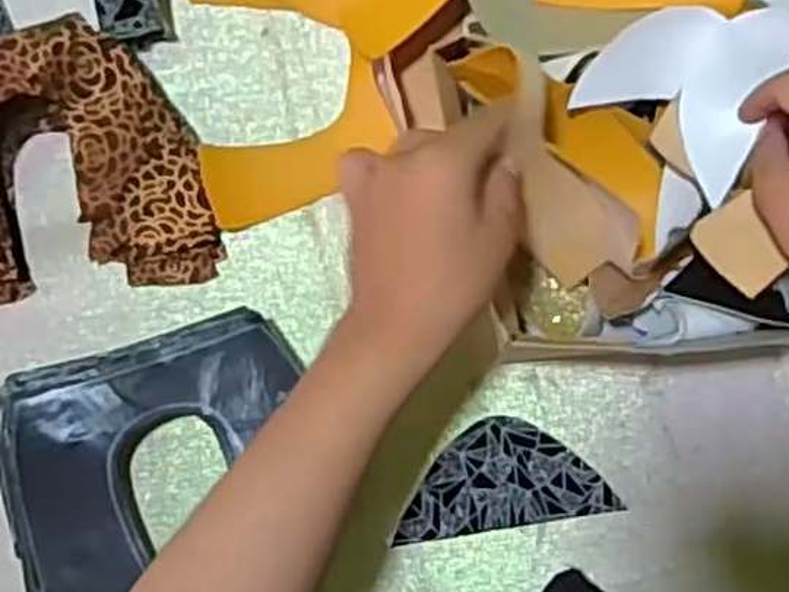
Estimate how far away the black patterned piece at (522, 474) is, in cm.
58.0
